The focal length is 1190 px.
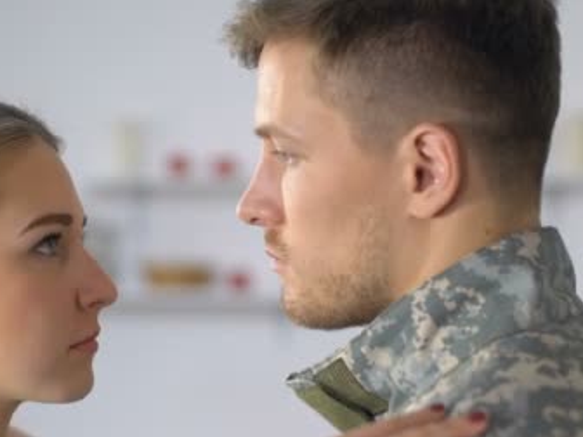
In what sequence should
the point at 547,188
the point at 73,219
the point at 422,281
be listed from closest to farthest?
the point at 422,281, the point at 73,219, the point at 547,188

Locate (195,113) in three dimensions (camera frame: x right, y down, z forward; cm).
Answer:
(-41, -44, 505)

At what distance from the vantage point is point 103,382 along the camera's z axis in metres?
5.14

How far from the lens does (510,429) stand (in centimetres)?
104

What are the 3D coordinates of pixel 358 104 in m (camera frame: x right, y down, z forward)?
(0.08, -0.13, 1.35)

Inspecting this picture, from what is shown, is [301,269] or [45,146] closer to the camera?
[301,269]

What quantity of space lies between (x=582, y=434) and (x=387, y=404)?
1.24 ft

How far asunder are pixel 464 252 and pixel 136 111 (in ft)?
12.9

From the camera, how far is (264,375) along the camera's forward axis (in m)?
5.00

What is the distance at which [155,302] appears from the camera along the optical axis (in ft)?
16.3

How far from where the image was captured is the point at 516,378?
1.08m

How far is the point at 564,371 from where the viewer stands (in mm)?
1100

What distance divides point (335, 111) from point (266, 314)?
3.67 meters

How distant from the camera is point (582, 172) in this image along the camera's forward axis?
4.56 meters

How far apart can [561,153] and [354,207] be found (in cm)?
352

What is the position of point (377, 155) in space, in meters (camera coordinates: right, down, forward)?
(0.10, -0.07, 1.33)

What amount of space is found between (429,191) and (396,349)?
0.17 metres

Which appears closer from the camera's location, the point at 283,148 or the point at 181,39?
the point at 283,148

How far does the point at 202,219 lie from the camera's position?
505 cm

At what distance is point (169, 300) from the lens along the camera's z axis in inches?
193

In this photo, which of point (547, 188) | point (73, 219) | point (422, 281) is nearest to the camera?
point (422, 281)

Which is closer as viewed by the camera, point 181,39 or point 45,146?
point 45,146

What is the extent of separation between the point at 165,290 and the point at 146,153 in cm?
62
